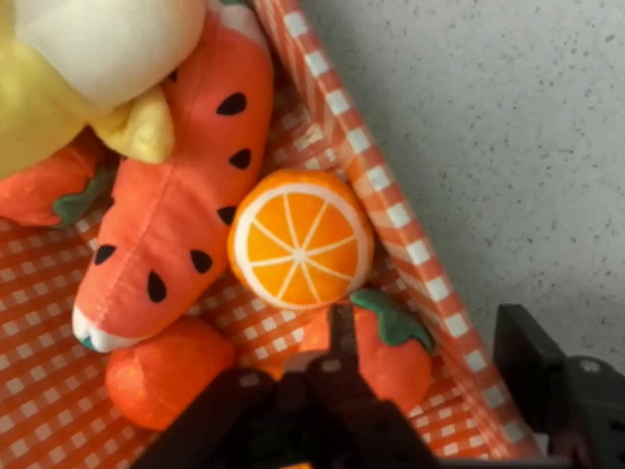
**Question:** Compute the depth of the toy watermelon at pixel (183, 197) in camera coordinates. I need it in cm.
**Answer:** 20 centimetres.

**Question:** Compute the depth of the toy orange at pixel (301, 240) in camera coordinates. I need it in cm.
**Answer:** 20 centimetres.

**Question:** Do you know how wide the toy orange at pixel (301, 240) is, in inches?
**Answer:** 2 inches.

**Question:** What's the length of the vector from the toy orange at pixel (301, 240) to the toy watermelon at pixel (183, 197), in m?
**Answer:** 0.05 metres.

